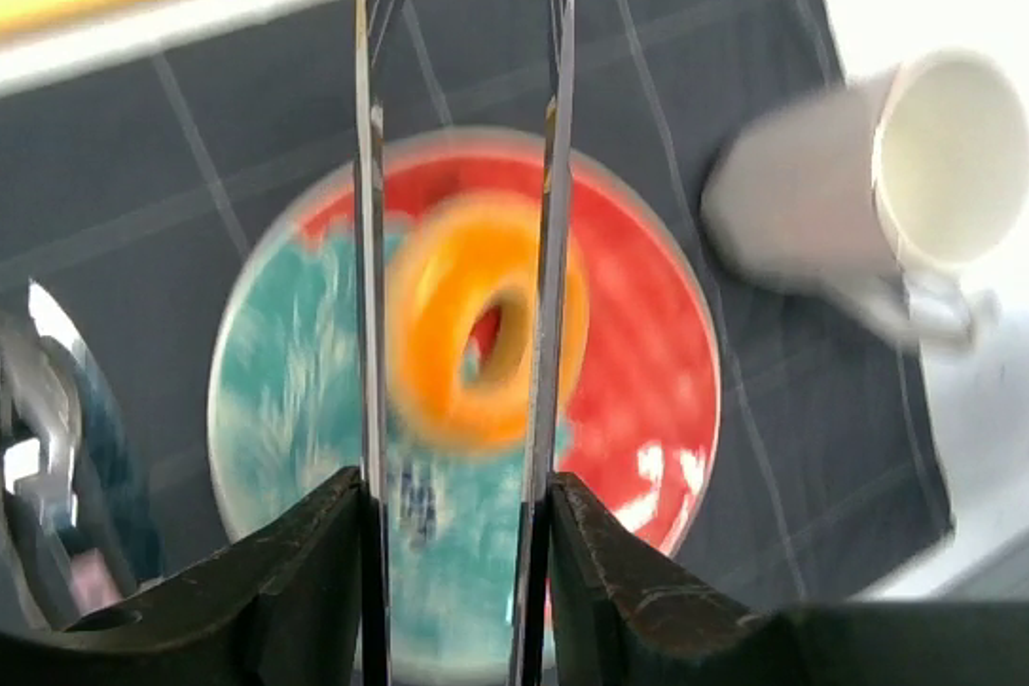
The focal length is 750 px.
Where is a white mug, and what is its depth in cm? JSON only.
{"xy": [863, 192], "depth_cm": 25.3}
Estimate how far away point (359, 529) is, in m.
0.128
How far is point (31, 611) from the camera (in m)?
0.265
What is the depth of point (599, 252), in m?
0.318
